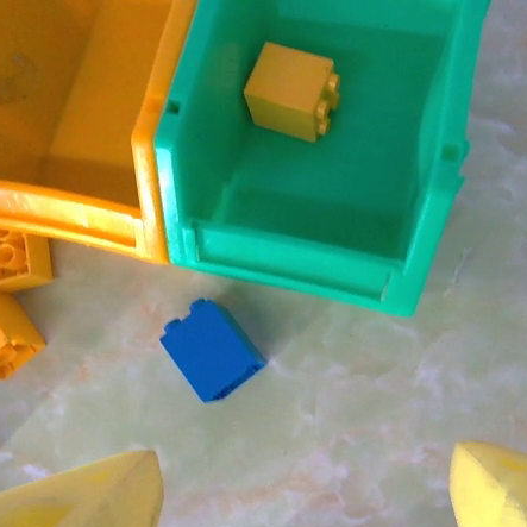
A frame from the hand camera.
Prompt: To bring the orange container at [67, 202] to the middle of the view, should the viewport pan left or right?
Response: left

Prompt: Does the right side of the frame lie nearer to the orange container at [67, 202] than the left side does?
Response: no

